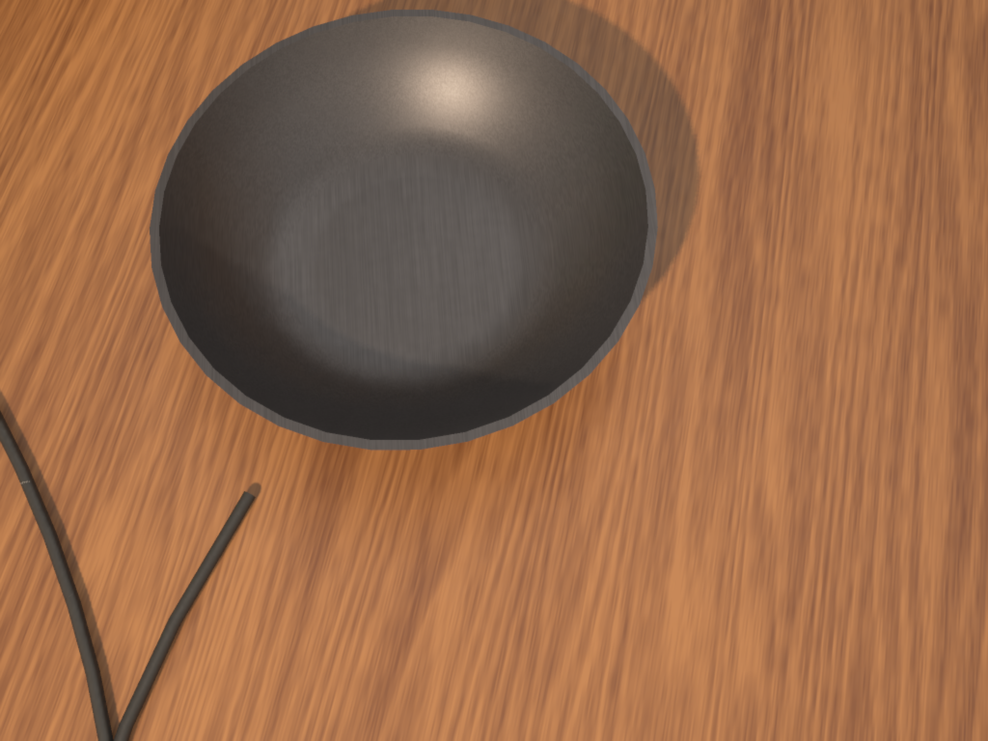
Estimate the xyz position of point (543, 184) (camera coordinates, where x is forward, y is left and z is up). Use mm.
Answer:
(358, -18, 66)

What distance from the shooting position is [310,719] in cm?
30.1

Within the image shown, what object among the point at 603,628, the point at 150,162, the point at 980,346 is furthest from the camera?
the point at 150,162

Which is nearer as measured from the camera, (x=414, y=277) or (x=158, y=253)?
(x=158, y=253)

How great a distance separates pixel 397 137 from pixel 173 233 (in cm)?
9.1

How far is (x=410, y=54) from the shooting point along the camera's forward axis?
0.359 m

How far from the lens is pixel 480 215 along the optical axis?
0.361 m

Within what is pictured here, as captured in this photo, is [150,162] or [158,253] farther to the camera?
[150,162]

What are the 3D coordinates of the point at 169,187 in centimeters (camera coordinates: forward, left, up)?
(32.7, 10.5, 5.9)

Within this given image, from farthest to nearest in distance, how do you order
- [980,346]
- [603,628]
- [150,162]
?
[150,162] > [980,346] > [603,628]

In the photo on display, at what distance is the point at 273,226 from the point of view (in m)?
0.355

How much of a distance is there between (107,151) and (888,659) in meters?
0.322

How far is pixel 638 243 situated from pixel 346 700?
0.167m

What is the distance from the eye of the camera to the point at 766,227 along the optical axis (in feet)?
1.192

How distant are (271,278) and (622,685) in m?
0.177

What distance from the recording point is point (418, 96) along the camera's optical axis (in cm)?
36.6

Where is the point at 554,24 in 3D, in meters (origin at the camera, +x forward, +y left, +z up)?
(0.398, -0.024, 0.137)

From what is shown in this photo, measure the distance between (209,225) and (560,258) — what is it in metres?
0.119

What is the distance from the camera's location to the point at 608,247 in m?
0.335

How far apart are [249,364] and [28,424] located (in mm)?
82

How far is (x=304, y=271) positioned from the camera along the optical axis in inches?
13.88

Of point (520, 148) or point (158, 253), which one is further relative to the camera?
point (520, 148)

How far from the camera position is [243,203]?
35.0cm
